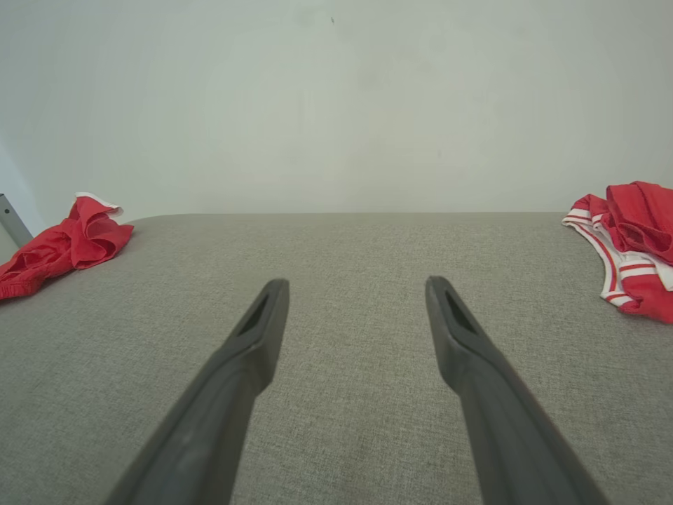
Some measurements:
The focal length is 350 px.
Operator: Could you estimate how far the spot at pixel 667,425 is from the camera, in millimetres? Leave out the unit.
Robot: 156
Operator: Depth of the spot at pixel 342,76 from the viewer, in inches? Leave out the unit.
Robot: 20.9
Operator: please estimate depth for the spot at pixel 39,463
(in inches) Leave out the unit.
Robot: 9.0
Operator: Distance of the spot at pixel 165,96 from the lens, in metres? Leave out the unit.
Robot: 0.672
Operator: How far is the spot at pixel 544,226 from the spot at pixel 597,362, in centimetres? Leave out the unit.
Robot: 18.9
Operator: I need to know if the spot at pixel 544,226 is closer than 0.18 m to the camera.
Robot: no
